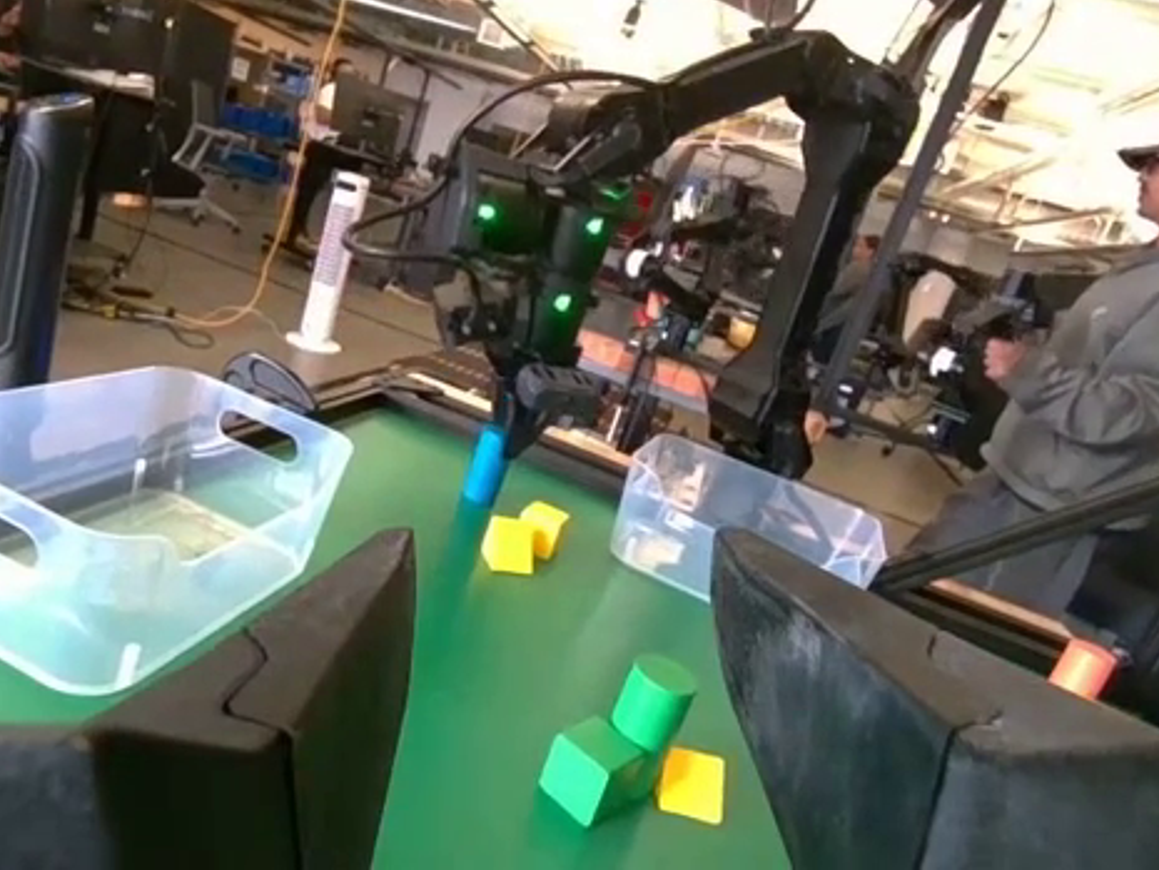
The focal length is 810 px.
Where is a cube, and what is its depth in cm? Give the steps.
Location: (596, 769)
Edges: (564, 807), (623, 739)
Span in the image = sqrt((623 - 564)**2 + (807 - 739)**2) = 90 px
True span ~ 3.9 cm
Depth = focal length * true span / span in the image = 810 * 3.9 / 90 = 35.1 cm
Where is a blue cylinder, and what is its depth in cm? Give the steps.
Location: (484, 474)
Edges: (478, 505), (497, 427)
Span in the image = sqrt((497 - 478)**2 + (505 - 427)**2) = 80 px
True span ~ 6.7 cm
Depth = focal length * true span / span in the image = 810 * 6.7 / 80 = 67.8 cm
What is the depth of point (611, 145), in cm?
52.9
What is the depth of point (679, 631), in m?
0.547
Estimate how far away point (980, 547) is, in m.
0.678
